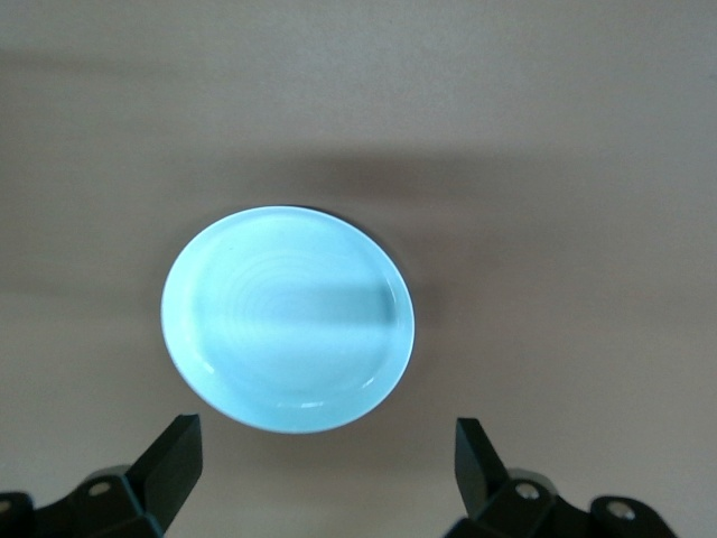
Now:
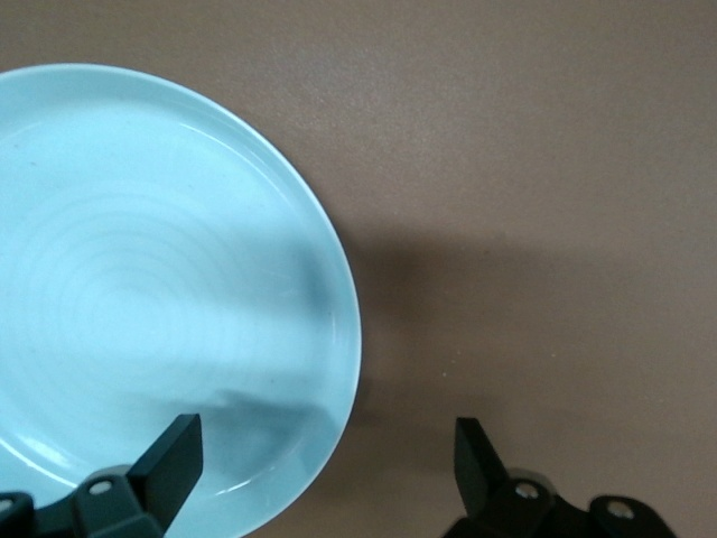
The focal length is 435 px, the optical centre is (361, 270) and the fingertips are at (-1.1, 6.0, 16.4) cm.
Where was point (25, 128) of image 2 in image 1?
[225, 233]
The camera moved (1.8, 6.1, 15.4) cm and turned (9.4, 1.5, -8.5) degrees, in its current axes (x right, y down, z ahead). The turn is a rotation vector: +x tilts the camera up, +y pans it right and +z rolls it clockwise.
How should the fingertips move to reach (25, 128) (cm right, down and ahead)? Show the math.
Match in image 1: (225, 233)
Lens distortion: small
Without the rotation = (225, 233) rotated by (-9.4, -1.5, 8.5) degrees = (215, 284)
Disparity in x = 215 − 25 = 190 px
Pixels from centre = 215 − 361 = -146 px
Depth = (focal length × move right − pixels from centre × move ahead) / disparity = (435 × 1.8 − (-146) × 15.4) / 190 = (783 − (-2248.4)) / 190 = 3031.4 / 190 = 16.0 cm
Right of the camera ≈ -12.5 cm
Down from the camera ≈ -5.3 cm
Offset = (right, down, depth) − fingertips = (-12.5, -5.3, 16.0) − (-1.1, 6.0, 16.4) = (-11.4, -11.3, -0.4) cm
Would closing now pinch that exact spot? no
